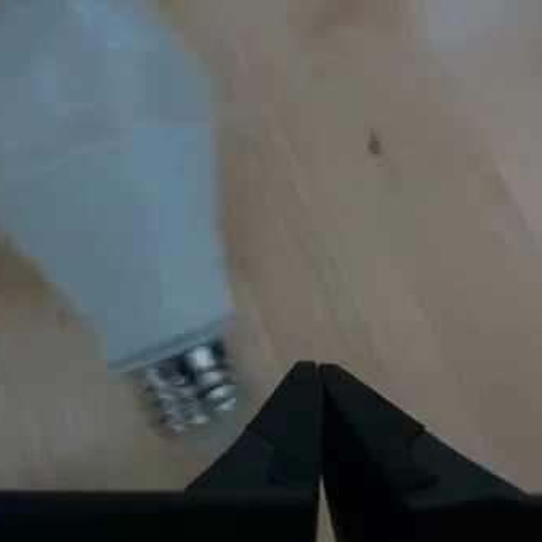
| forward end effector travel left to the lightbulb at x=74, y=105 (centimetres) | 1.7 |
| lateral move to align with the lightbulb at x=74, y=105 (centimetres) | left by 4.9 |
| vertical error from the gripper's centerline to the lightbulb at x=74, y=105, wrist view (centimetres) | up by 5.4 |
